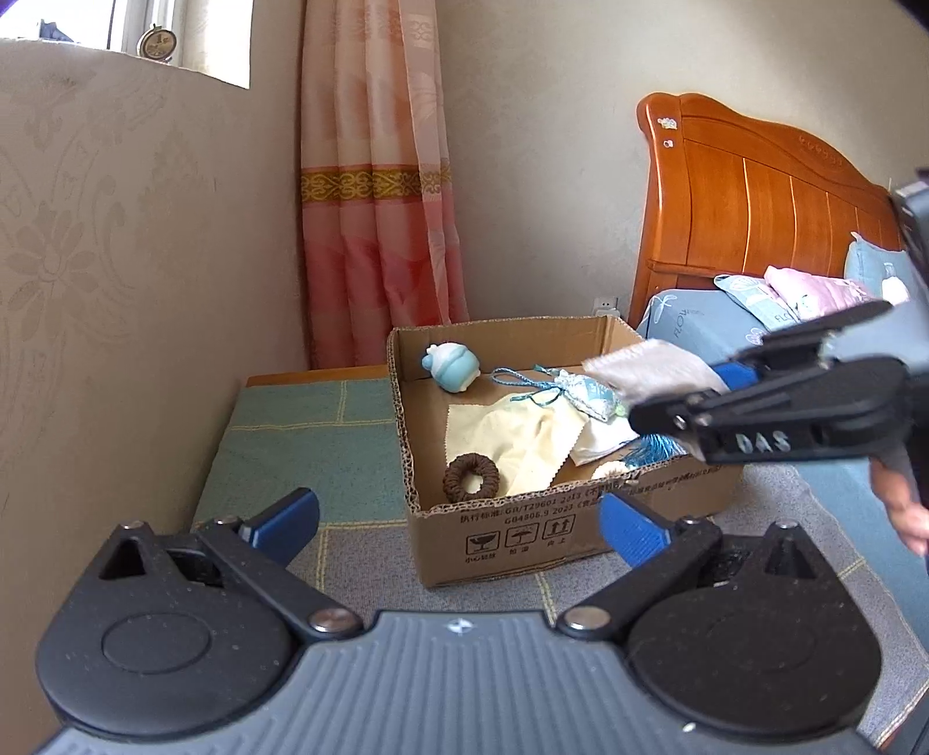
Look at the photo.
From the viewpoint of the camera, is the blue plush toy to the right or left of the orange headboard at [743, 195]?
left
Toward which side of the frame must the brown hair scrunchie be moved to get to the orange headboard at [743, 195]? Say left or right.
right
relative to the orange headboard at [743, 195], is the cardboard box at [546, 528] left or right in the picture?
left
